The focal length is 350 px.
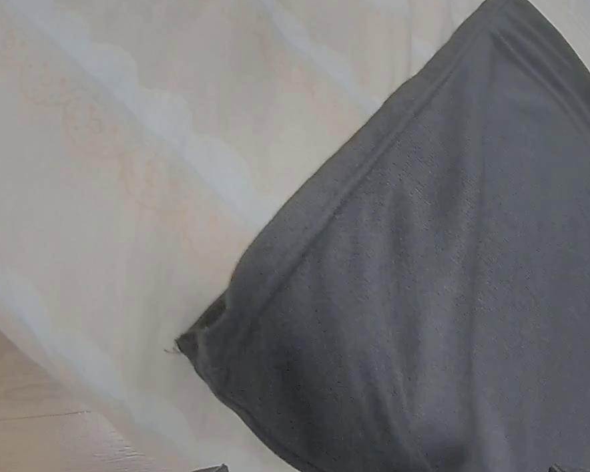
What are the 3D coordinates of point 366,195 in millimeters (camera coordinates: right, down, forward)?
(26, -16, 130)

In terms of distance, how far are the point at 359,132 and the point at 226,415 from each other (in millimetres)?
118

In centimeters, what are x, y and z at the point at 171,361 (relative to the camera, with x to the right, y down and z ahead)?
(-3.9, 3.6, 10.1)

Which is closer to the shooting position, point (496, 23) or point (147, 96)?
point (147, 96)

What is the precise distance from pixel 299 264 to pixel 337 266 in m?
0.013

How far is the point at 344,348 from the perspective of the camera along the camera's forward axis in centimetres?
10.7

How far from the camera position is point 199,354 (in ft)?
0.316

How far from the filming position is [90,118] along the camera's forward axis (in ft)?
0.374

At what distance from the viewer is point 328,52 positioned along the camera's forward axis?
0.160 metres

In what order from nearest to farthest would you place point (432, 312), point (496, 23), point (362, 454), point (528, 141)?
point (362, 454)
point (432, 312)
point (528, 141)
point (496, 23)

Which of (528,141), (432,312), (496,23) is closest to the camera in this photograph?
(432,312)

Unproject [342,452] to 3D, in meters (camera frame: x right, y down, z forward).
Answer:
(0.012, 0.068, 0.096)

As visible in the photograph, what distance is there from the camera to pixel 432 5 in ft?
0.699

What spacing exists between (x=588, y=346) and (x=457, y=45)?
0.210 meters

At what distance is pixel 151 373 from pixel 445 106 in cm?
17.3

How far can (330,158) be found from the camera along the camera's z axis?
13.6 cm

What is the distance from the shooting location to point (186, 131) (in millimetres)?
123

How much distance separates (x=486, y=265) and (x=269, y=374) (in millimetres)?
109

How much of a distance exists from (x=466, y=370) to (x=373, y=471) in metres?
0.055

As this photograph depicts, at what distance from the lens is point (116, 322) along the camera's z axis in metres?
0.101

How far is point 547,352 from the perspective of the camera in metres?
0.139

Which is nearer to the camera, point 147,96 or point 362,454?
point 362,454
